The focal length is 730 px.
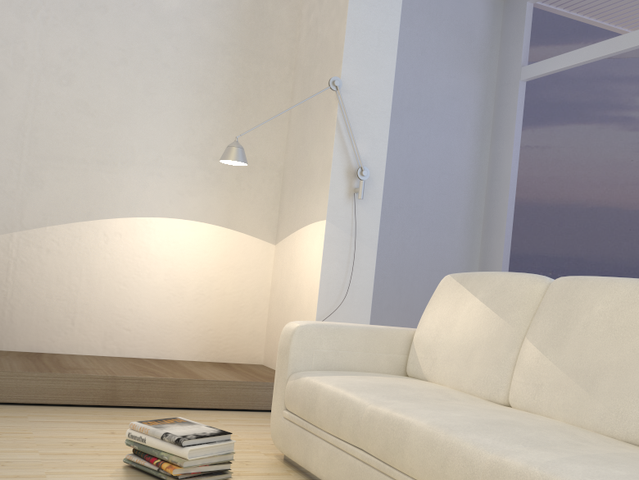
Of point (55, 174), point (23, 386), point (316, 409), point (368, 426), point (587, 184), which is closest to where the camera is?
point (368, 426)

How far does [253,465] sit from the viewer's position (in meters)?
2.82

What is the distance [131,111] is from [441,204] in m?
3.34

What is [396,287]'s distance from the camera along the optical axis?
654 cm

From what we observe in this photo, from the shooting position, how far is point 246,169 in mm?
4657

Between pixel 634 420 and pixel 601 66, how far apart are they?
8.54 metres

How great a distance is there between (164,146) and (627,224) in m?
6.96

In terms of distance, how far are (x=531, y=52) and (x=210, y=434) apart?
927 centimetres

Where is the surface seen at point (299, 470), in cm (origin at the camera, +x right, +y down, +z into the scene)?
(-8, 90, 283)

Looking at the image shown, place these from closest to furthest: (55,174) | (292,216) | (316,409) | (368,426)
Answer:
(368,426) < (316,409) < (55,174) < (292,216)

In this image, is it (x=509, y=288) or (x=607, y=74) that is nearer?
(x=509, y=288)

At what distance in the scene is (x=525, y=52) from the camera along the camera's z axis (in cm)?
676

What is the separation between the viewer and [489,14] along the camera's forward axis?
23.0 feet

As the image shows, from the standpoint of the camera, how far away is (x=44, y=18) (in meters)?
4.12

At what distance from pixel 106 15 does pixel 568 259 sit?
23.6ft

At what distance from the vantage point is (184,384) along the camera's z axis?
3.75 meters

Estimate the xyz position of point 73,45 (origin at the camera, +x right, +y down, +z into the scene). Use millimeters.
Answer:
(-1437, -1134, 4187)

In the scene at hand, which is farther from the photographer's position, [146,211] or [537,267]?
[537,267]

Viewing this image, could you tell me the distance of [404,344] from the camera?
3.22 m

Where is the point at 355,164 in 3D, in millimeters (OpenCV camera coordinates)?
(203, -433, 4196)

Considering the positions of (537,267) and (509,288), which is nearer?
(509,288)

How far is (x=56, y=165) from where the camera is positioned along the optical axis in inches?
163

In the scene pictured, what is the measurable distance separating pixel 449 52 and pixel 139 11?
3353mm
